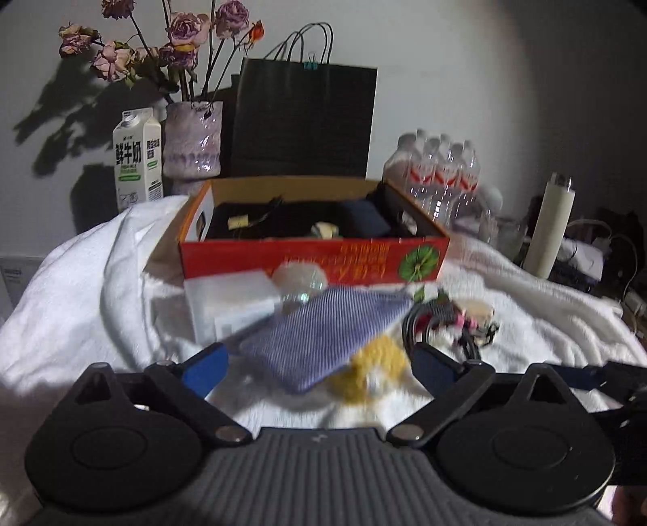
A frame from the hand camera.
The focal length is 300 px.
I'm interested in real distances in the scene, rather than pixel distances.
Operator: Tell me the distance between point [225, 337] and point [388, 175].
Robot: 54.8 centimeters
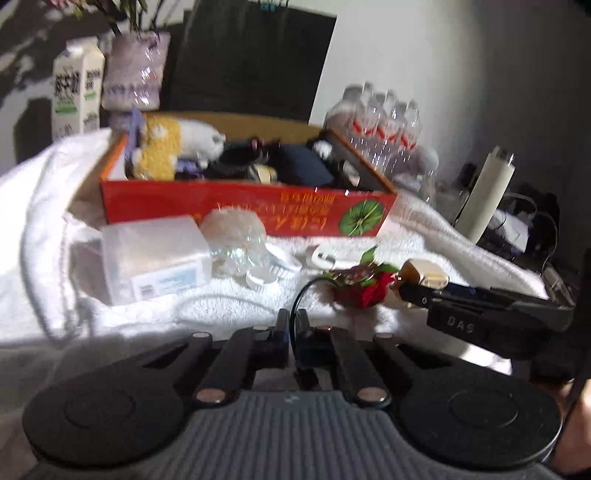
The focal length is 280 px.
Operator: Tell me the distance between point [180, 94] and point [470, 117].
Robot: 74.0 centimeters
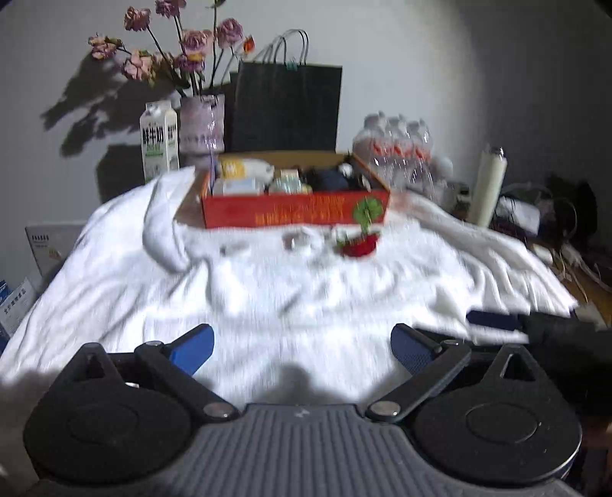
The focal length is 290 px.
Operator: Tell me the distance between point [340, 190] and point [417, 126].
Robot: 39.7 centimeters
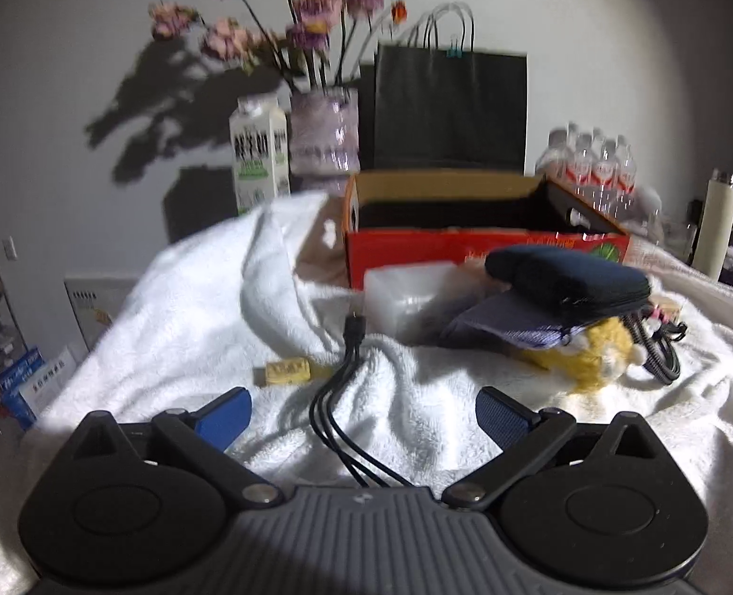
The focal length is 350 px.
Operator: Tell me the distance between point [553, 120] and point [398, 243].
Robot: 51.2 centimeters
